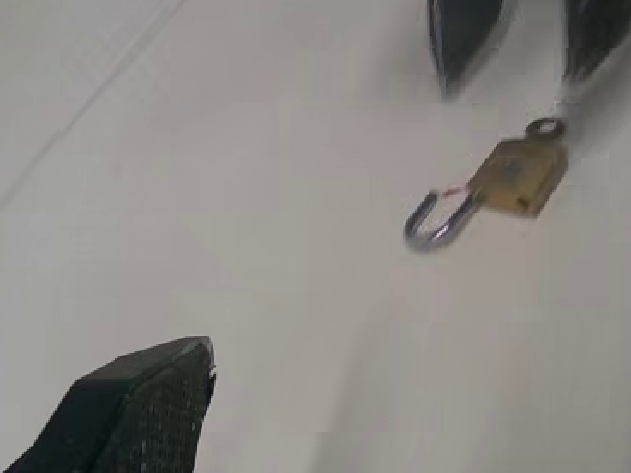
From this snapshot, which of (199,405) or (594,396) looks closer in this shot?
(199,405)

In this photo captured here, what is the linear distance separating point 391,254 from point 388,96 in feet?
0.26

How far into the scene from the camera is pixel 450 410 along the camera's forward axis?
15.7 centimetres

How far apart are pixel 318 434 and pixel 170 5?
314 millimetres

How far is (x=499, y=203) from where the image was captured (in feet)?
0.63

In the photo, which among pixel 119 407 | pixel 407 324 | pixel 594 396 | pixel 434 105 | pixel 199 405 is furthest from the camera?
pixel 434 105

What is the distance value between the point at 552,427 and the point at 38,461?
4.43 inches

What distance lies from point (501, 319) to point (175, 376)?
0.10m

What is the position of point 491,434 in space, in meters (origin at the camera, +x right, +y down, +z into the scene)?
(0.040, 0.045, 0.148)

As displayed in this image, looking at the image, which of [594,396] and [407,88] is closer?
[594,396]

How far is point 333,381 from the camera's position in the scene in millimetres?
177

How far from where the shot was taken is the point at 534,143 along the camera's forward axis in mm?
203

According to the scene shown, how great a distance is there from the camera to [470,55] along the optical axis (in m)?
0.23

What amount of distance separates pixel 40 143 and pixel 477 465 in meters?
0.28

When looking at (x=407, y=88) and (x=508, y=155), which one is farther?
(x=407, y=88)

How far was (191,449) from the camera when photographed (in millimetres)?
94

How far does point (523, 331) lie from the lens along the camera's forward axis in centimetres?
16.3

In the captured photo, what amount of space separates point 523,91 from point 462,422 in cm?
12.4

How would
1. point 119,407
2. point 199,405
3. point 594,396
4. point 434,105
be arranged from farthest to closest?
point 434,105
point 594,396
point 199,405
point 119,407

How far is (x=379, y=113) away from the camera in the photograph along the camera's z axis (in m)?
0.25

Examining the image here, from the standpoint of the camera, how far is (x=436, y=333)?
0.17 meters

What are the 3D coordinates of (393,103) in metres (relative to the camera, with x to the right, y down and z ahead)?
(0.029, -0.048, 0.250)

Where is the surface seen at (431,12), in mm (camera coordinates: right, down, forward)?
(38, -73, 226)
